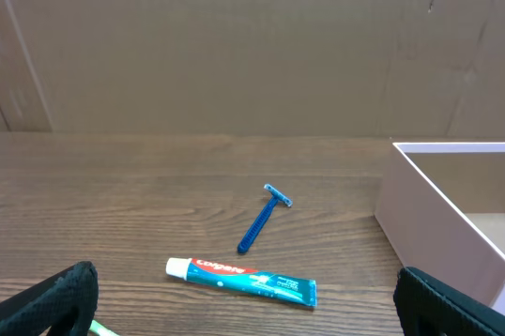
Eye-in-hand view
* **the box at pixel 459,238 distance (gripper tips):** 21.0 centimeters
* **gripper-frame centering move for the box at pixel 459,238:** right 16.0 centimeters / down 7.6 centimeters
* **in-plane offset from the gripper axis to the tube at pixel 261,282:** right 1.2 centimeters / down 14.5 centimeters
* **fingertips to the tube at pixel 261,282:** 19.9 centimeters
